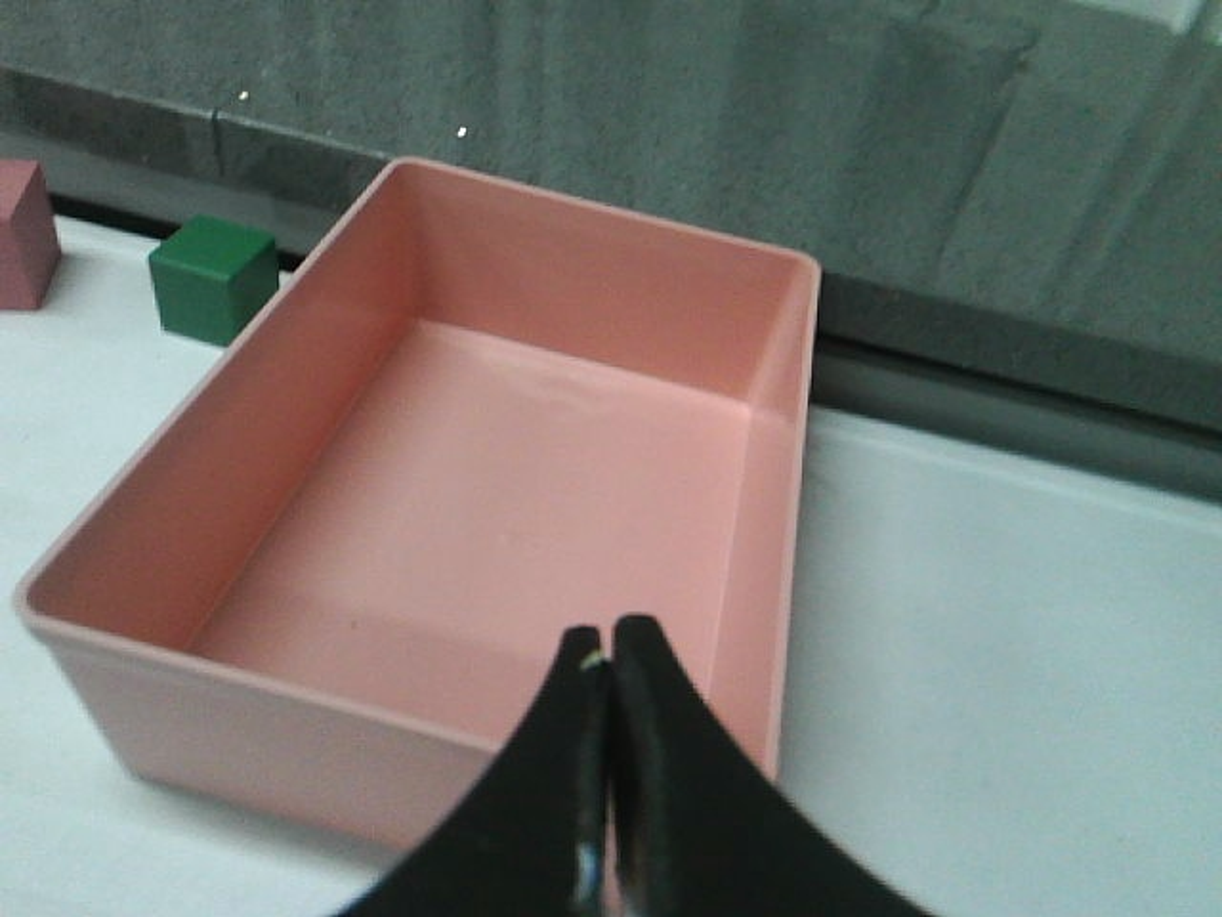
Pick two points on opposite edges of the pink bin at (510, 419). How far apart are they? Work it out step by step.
Real size ≈ 23.7 cm
Opposite edges: (150, 438), (790, 597)
Size in pixels = √((790 − 150)² + (597 − 438)²) = 659 px
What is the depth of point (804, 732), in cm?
40.0
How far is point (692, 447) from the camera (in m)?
0.519
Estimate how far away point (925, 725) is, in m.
0.412
